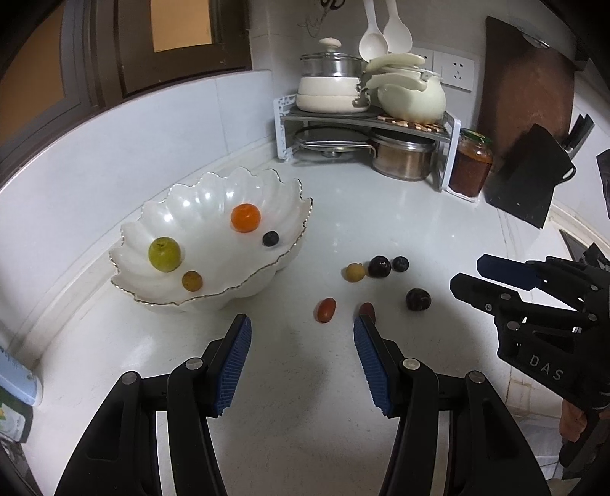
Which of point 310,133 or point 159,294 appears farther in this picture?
point 310,133

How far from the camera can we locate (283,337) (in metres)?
0.231

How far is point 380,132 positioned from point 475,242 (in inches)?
11.73

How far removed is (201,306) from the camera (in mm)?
197

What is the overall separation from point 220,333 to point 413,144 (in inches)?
18.77

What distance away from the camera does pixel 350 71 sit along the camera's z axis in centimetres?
37.5

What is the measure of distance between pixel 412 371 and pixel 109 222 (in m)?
0.439

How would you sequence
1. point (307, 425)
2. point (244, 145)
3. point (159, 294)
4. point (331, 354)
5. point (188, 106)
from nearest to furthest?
point (307, 425)
point (331, 354)
point (159, 294)
point (188, 106)
point (244, 145)

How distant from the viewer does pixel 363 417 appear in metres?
0.166

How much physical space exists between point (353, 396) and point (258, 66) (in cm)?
71.1

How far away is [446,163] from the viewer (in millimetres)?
383

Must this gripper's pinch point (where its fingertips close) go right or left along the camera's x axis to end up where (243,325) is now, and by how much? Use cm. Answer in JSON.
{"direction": "left", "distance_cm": 2.8}

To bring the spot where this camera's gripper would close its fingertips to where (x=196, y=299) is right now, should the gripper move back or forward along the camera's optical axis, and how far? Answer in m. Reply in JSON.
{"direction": "forward", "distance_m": 0.051}

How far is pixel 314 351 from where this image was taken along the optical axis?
0.714 ft

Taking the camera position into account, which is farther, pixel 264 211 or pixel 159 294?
pixel 264 211

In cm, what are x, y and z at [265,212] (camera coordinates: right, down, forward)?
(-5.7, -7.2, 35.9)

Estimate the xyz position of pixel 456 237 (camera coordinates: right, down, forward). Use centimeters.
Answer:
(25.7, -3.7, 33.1)

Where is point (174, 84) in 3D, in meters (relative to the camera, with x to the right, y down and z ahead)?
(-0.262, -0.358, 0.328)

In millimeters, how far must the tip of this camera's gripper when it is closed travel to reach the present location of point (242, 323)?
37

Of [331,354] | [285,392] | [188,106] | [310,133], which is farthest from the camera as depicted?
[310,133]

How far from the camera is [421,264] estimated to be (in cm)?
29.2

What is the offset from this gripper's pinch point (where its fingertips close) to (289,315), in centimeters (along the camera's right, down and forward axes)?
(-1.3, 2.6, 12.0)

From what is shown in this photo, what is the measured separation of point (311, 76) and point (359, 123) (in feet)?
0.507

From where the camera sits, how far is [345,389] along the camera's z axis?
0.187 meters

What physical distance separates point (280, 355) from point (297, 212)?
0.182 meters

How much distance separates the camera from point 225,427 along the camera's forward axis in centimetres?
16.2

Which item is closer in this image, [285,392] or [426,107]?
[285,392]
